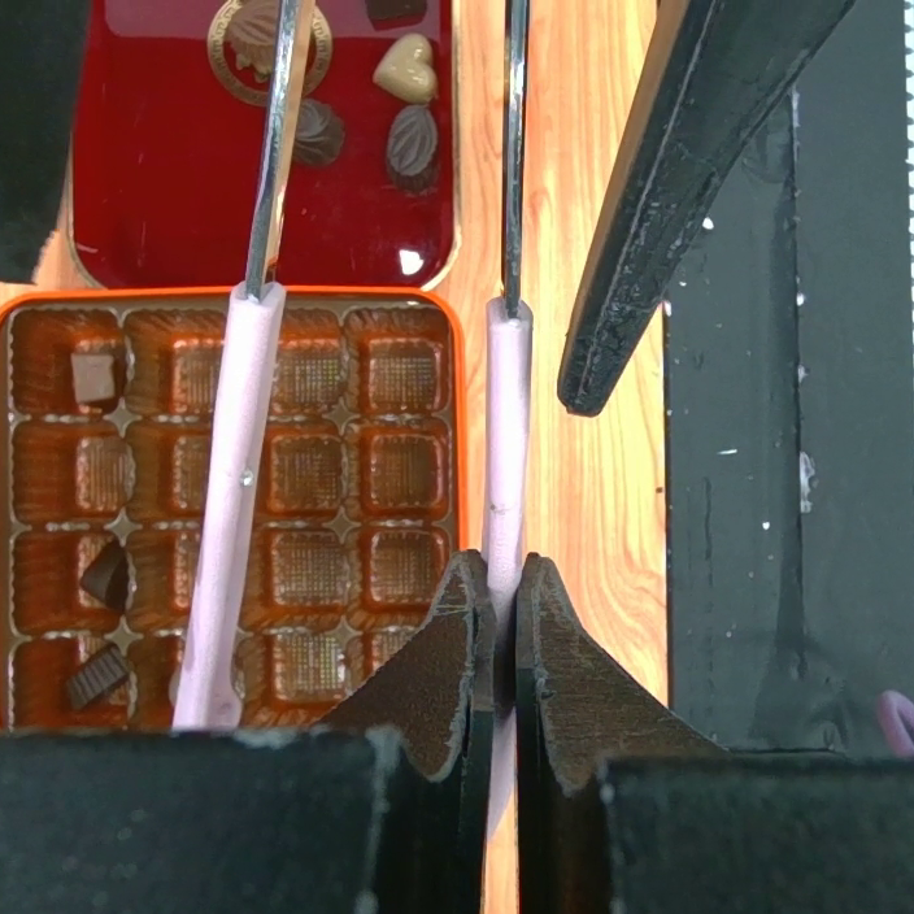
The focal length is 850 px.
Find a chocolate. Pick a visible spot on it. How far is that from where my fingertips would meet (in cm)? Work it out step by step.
Where the fingertips would meet: pixel (508, 583), depth ≈ 14.9 cm
Chocolate: pixel (412, 144), depth ≈ 36.9 cm
Forward = object depth - fingertip depth = 36.9 - 14.9 = 22.0 cm
Right of the fingertips ≈ -4.3 cm
Down from the fingertips ≈ -16.4 cm
Straight-line distance = √(forward² + right² + down²) = √(22.0² + (-4.3)² + (-16.4)²) = 27.8 cm
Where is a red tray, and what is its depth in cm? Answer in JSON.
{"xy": [169, 138], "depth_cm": 37.7}
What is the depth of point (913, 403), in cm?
39.0
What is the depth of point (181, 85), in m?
0.377
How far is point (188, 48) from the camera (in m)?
0.378
